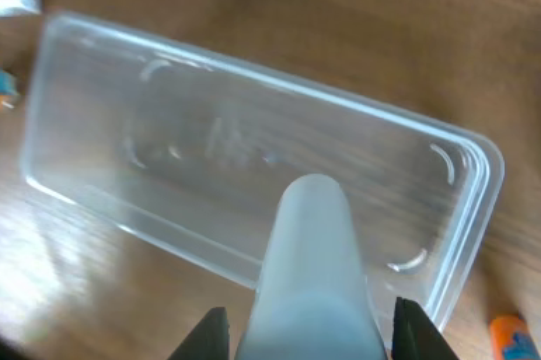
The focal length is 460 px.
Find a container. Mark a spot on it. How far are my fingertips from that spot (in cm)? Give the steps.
Where the fingertips would meet: pixel (289, 333), depth ≈ 9.5 cm
Container: pixel (177, 132), depth ≈ 41.1 cm
Ahead = object depth − fingertip depth = 41.1 − 9.5 = 31.6 cm
Right of the fingertips ≈ -10.2 cm
Down from the fingertips ≈ -6.6 cm
Total distance = √(ahead² + right² + down²) = √(31.6² + (-10.2)² + (-6.6)²) = 33.9 cm
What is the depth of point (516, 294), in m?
0.33
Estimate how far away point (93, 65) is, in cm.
36.4
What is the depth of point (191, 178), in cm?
41.0
